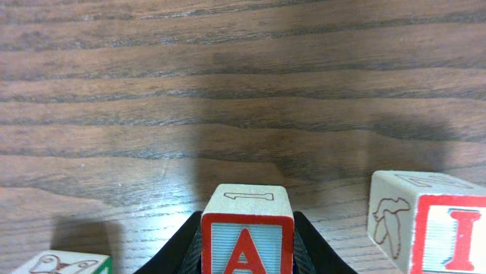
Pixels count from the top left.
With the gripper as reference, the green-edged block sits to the left.
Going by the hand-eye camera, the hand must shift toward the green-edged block down.
